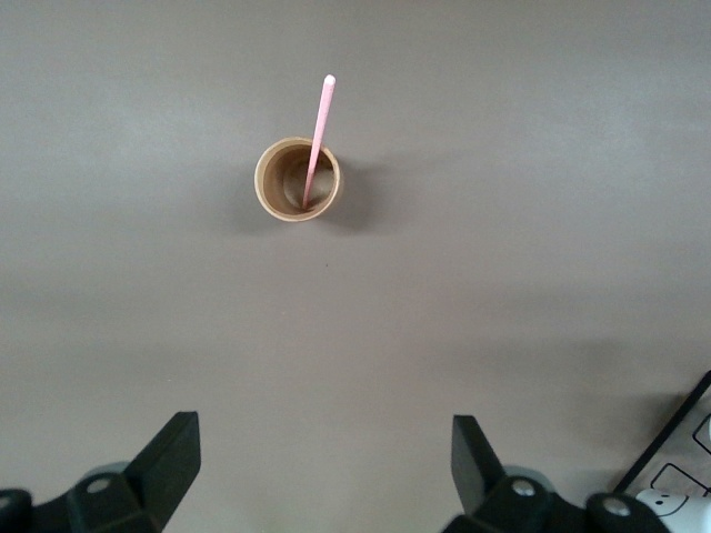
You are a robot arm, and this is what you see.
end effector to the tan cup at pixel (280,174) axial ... 344 millimetres
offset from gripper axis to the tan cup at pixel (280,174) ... left 75 millimetres, then up 127 millimetres
